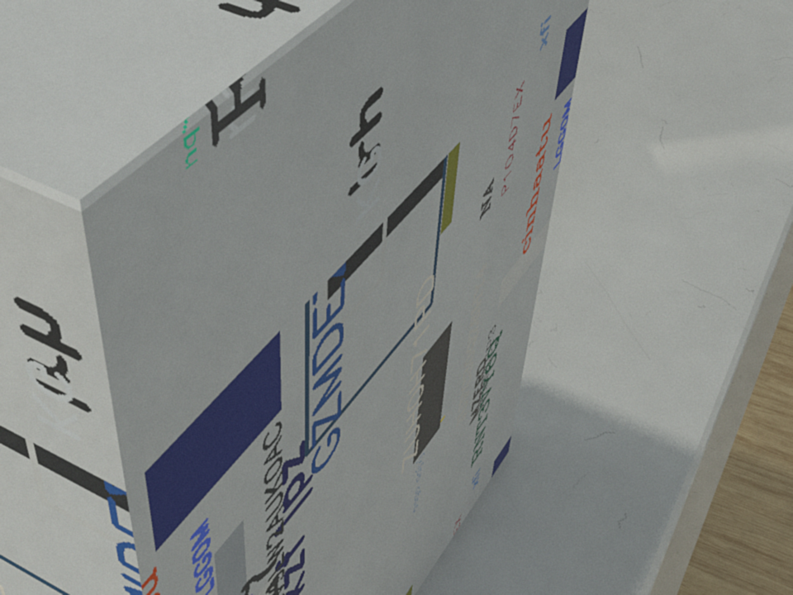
Does the surface at 295,475 fall at a range of less than 30 centimetres from the camera? Yes or no? Yes
Quick one: depth of the surface at 220,568 (centimetres)? No need to be exact. Say it as you would aloud. Twenty centimetres
Judging from the image, how far is the surface at 6,447 from the surface at 220,568 (centimetres)? No need to be exact. Say it as you would aloud. Five centimetres
camera to the surface at 6,447 distance pls
Give it in centimetres. No need to be exact. Say it as you would aloud. Seventeen centimetres
